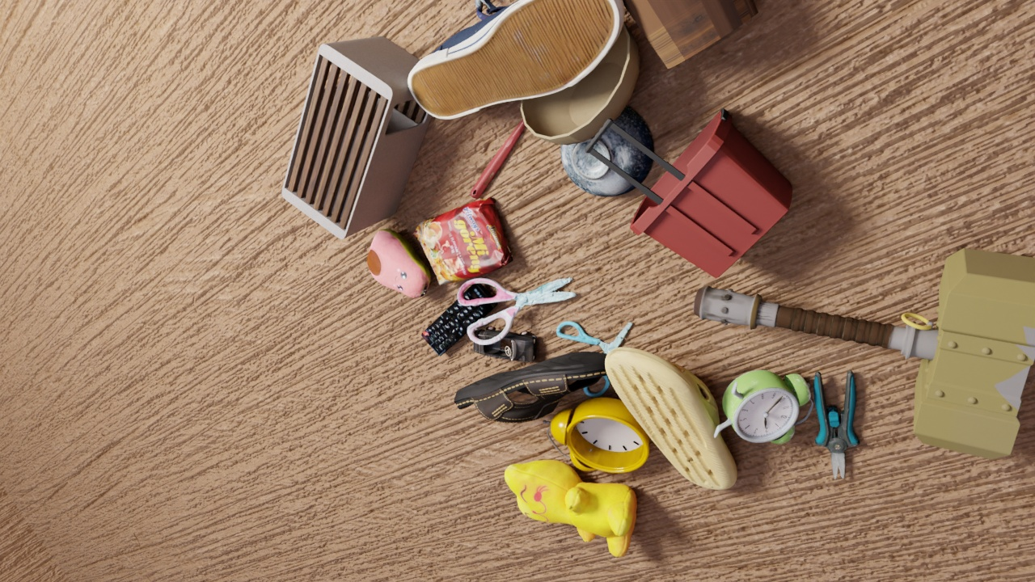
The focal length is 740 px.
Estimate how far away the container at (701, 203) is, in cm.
80.0
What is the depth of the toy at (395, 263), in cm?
107.9
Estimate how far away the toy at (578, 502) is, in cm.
106.6
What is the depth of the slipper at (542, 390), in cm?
101.5
